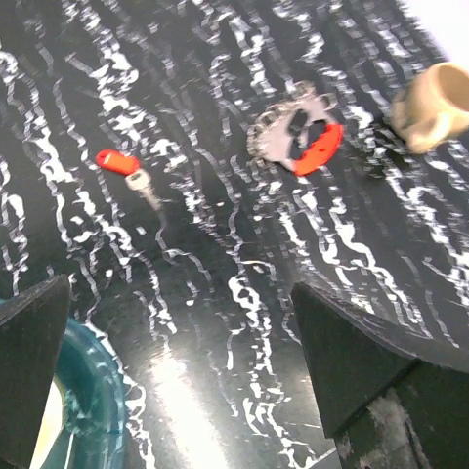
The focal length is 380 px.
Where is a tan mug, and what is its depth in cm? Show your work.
Position in the image: (440, 103)
Edges: (416, 76), (456, 136)
Size in pixels = sqrt((456 - 416)^2 + (136 - 76)^2) = 72 px
Real size ≈ 9.7 cm
Depth = focal length * real size / size in pixels = 380 * 9.7 / 72 = 51.2 cm
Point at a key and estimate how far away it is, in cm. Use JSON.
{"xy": [126, 171], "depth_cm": 44.0}
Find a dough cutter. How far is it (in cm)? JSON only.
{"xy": [299, 142], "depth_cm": 52.1}
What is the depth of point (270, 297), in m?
0.43
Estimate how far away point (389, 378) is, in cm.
8.2
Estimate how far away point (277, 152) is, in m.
0.50
